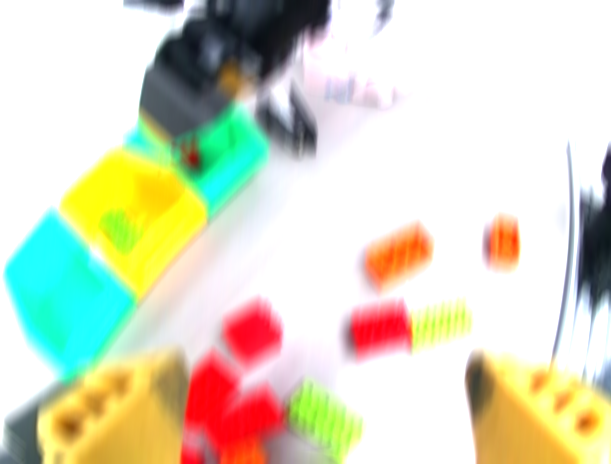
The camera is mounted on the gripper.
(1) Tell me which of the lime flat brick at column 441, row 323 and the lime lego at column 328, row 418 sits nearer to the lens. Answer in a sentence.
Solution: Of the lime flat brick at column 441, row 323 and the lime lego at column 328, row 418, the one in front from the camera's view is the lime lego.
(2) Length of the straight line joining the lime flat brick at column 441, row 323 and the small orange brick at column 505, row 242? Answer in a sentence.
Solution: Taking depth into account, the lime flat brick at column 441, row 323 and the small orange brick at column 505, row 242 are 12.4 cm apart.
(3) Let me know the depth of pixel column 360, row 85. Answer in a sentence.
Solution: From the look of it, pixel column 360, row 85 is 55.0 cm from the camera.
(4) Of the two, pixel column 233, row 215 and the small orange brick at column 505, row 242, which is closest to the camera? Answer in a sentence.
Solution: Depth-wise, of pixel column 233, row 215 and the small orange brick at column 505, row 242, the nearer is the small orange brick at column 505, row 242.
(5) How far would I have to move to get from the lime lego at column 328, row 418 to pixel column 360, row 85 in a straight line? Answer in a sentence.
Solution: Taking depth into account, the lime lego at column 328, row 418 and pixel column 360, row 85 are 53.2 cm apart.
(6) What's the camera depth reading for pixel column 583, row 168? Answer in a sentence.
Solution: The camera sees pixel column 583, row 168 at a depth of 42.5 cm.
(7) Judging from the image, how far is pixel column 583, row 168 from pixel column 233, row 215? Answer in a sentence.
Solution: Going straight from pixel column 583, row 168 to pixel column 233, row 215 covers 60.9 cm.
